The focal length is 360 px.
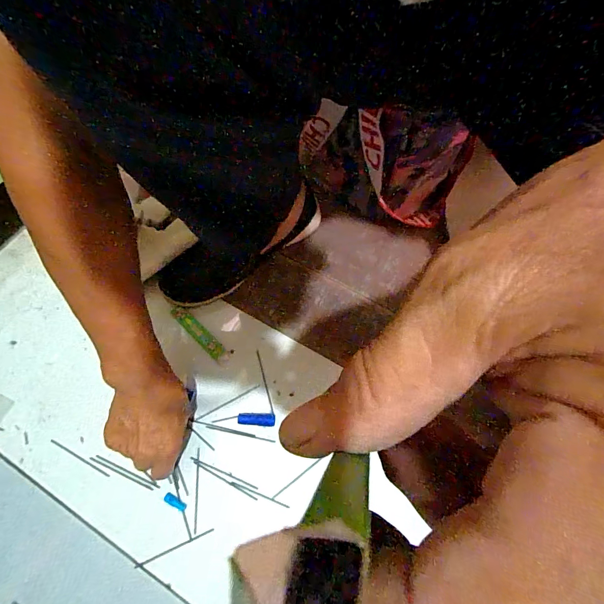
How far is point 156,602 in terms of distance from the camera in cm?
38.0

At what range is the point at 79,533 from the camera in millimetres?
409

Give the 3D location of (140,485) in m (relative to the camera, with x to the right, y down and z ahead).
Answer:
(-0.192, 0.219, 0.428)

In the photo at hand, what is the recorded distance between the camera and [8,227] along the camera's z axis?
580 mm

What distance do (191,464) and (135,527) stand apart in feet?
0.281

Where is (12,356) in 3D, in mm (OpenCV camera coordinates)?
(-398, 75, 493)

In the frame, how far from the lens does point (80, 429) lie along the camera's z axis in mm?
456

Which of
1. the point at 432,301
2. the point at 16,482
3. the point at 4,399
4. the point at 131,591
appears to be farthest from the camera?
the point at 4,399

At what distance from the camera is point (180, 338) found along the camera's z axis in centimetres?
49.2

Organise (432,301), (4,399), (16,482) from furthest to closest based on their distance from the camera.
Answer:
(4,399), (16,482), (432,301)

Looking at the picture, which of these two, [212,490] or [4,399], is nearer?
[212,490]

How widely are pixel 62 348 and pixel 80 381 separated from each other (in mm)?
60

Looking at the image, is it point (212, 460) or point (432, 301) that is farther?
point (212, 460)

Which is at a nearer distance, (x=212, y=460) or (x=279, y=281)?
(x=212, y=460)

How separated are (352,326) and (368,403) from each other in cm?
44.7

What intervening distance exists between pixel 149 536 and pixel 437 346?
46.7cm

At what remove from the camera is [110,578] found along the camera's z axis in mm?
389

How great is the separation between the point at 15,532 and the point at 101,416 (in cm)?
14.3

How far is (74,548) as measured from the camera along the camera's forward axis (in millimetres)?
403

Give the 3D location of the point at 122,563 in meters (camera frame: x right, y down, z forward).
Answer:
(-0.197, 0.288, 0.396)

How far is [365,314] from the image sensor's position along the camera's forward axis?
1.725ft

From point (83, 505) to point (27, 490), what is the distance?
2.76 inches

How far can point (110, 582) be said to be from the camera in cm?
38.7
